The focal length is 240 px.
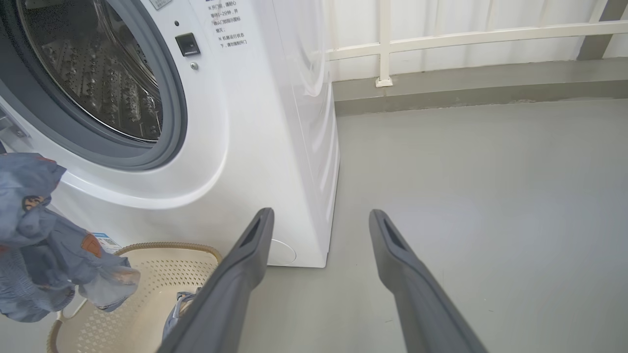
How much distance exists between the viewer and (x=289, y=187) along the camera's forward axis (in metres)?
0.363

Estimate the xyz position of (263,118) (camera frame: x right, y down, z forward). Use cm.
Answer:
(-6.3, -6.9, 29.3)

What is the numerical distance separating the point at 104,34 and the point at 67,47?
122mm

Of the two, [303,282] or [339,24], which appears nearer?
[303,282]

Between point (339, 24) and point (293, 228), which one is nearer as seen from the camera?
point (293, 228)

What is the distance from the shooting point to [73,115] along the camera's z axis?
43.1cm

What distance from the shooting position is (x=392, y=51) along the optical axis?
0.955 meters

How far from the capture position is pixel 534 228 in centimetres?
51.1

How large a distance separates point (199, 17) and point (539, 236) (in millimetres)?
708

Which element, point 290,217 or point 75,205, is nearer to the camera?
point 290,217

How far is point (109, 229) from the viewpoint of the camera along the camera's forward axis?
532mm

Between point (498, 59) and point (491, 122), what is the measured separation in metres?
0.405

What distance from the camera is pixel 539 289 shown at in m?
0.415

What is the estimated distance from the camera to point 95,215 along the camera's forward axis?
1.645 ft

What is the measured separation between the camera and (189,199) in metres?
0.425

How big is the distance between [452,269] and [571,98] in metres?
0.916

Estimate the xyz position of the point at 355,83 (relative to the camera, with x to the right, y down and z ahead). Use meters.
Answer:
(0.189, -0.430, 1.121)
